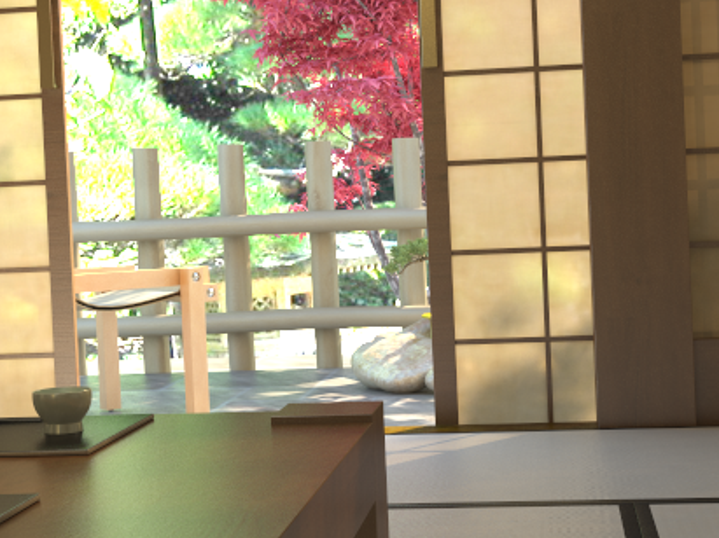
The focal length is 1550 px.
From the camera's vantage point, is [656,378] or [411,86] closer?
[656,378]

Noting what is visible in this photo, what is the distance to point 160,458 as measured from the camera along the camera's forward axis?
1.74 metres

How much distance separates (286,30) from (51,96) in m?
3.13

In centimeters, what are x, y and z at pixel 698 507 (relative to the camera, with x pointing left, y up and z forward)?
(-66, -46, 301)

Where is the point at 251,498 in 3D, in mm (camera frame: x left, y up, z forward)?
(103, -218, 1473)

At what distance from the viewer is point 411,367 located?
590cm

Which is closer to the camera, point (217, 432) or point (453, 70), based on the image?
point (217, 432)

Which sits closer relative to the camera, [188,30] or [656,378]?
[656,378]

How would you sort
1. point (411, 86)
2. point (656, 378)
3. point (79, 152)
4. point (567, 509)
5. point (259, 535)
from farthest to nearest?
point (79, 152) → point (411, 86) → point (656, 378) → point (567, 509) → point (259, 535)

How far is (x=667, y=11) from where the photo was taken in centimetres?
403

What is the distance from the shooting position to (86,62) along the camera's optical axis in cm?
1033

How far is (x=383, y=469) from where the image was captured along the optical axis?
2063 millimetres

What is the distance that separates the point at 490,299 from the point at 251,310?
2.90 meters

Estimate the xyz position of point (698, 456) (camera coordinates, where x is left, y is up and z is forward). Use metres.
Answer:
(-0.78, -0.43, 3.59)

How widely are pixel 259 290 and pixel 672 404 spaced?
21.8 ft

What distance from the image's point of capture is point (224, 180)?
702cm

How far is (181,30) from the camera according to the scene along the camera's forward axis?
10425mm

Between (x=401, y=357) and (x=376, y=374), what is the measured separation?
129 mm

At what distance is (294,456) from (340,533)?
0.37 ft

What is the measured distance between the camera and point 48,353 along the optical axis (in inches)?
176

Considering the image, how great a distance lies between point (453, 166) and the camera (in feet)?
14.2

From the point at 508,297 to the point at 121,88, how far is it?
21.4ft

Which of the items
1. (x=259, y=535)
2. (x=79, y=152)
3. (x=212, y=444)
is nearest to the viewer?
(x=259, y=535)
